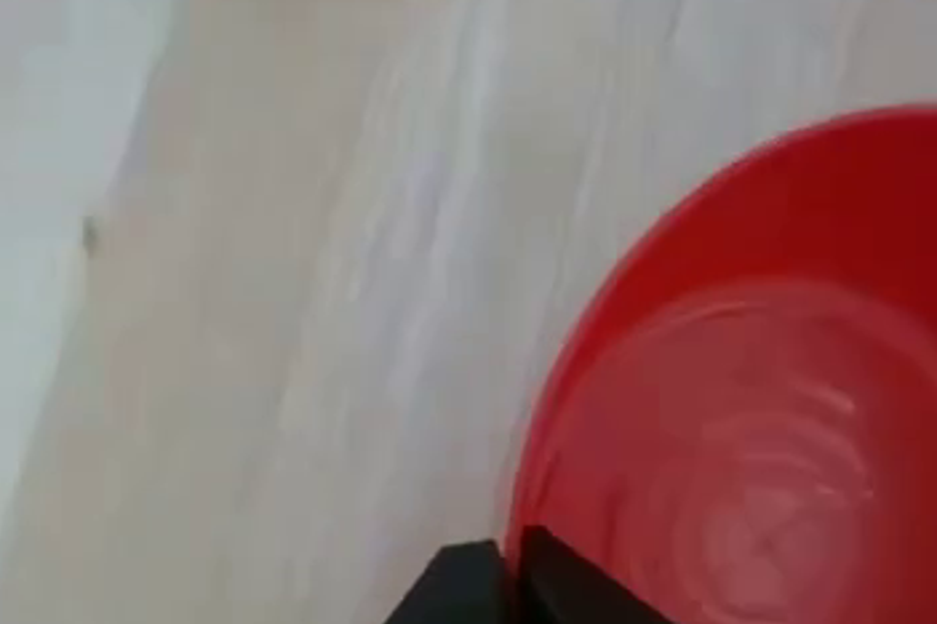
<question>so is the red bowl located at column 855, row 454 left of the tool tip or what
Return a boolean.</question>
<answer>false</answer>
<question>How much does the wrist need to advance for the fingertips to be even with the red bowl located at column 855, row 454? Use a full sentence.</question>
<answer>In the pointing direction, the distance still to close between the jaws and the red bowl located at column 855, row 454 is 0.027m.</answer>
